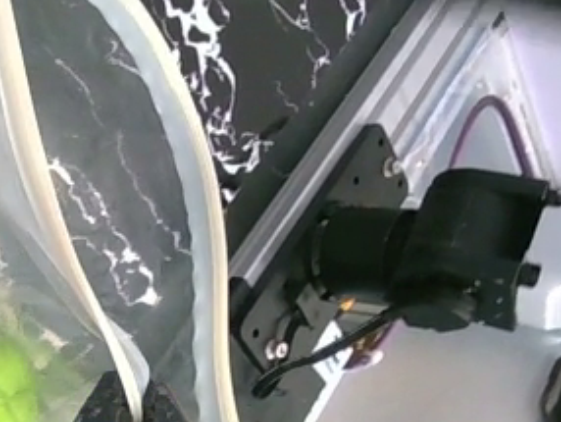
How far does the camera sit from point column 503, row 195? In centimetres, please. Around 44.9 centimetres.
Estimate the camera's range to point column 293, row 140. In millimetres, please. The camera is 521 millimetres from point column 293, row 140.
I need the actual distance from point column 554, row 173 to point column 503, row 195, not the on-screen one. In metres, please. Close to 0.415 metres.
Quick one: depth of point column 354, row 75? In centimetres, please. The depth is 57.6 centimetres.
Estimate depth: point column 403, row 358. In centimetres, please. Estimated at 62.9 centimetres.
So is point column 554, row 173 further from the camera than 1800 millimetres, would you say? No.
